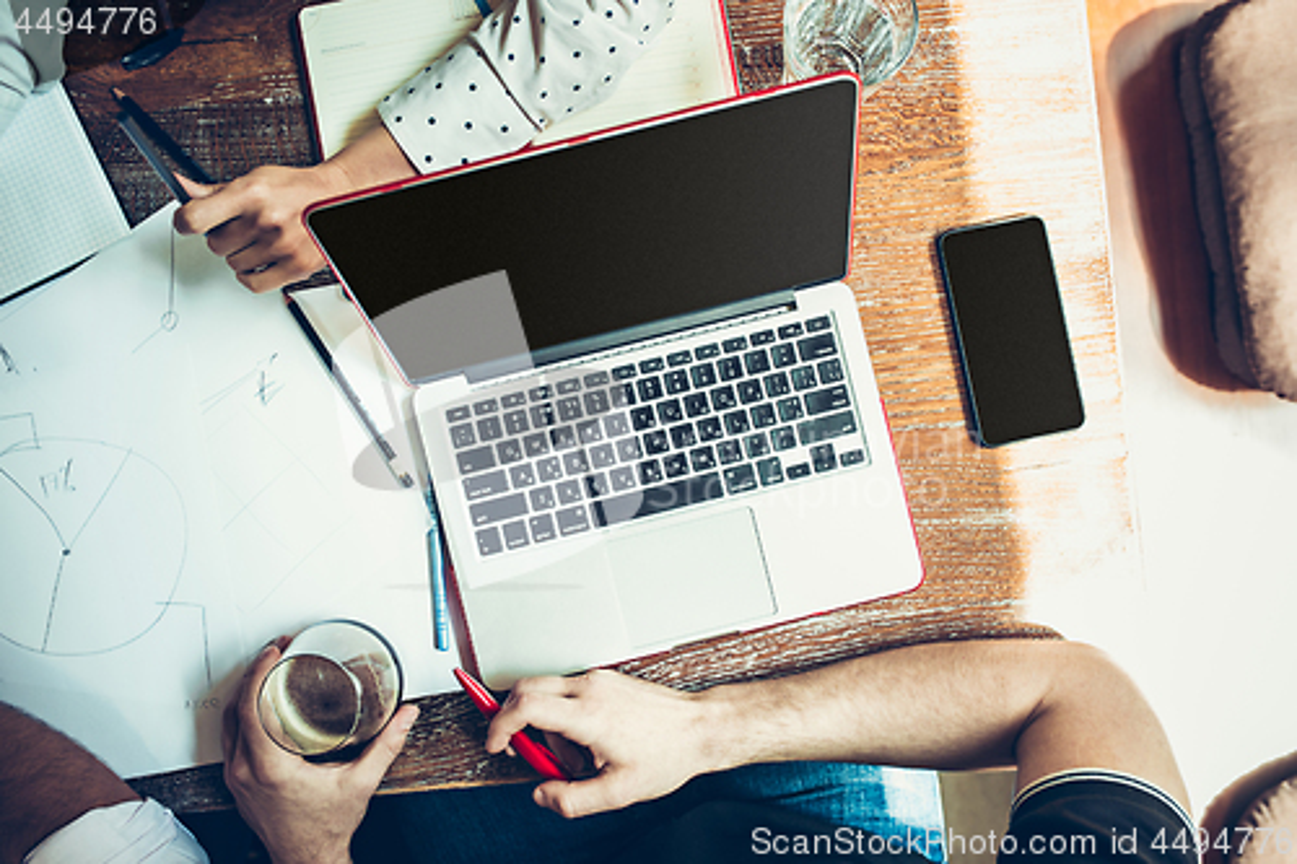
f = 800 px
The black smartphone sits 522 mm from the camera.
At its longest, the black pen at (348, 393) measures roughly 146 mm.
In real life, the laptop keyboard is about 245 mm long.
Measured end to end, the black smartphone is approximately 141 mm.
Side to side, the width of the laptop is about 317 mm.
From the lens, the red pen at (517, 738) is about 503 mm away.
The span of the glass of water at (330, 691) from edge to edge is 77 mm.
A gripper closing on the black pen at (348, 393) needs an opening of about 7 mm.
